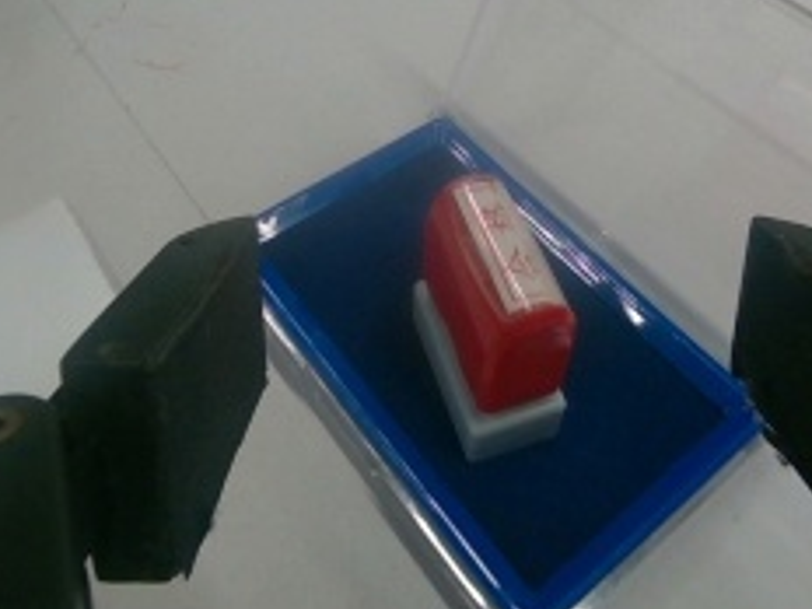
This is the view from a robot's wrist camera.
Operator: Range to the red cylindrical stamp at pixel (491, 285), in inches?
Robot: About 6.3 in.
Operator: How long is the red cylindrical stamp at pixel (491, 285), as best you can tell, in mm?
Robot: Around 52 mm long.
